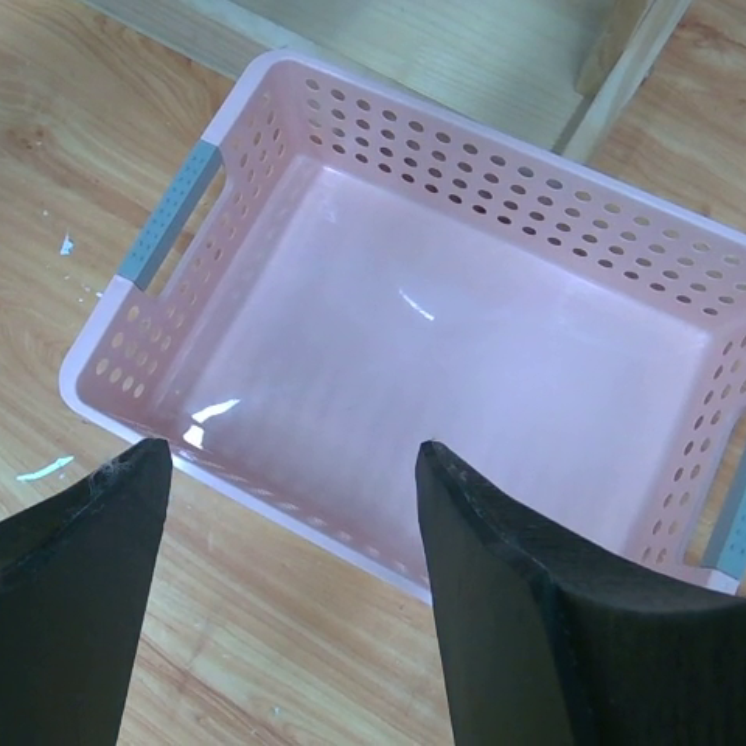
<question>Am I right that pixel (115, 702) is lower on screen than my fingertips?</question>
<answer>yes</answer>
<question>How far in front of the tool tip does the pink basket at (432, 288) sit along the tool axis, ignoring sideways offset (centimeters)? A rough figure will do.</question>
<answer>20 cm</answer>
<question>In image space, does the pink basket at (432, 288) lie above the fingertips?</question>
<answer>yes</answer>
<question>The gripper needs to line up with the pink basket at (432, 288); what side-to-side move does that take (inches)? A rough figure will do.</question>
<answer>3 in right</answer>
